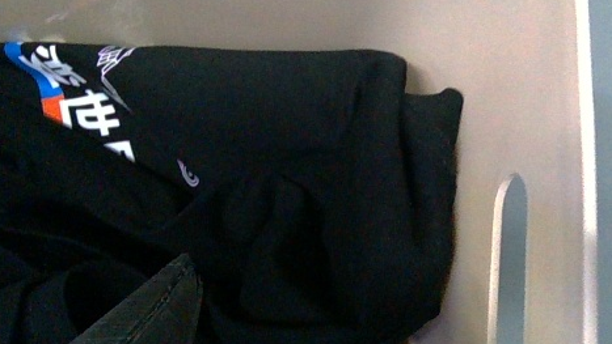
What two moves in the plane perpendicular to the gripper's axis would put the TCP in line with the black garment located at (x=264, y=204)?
To line the gripper up with the black garment located at (x=264, y=204) in its own frame, it should move 0.057 m to the left and 0.094 m down.
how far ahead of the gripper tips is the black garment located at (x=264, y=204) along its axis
It's 0.146 m.
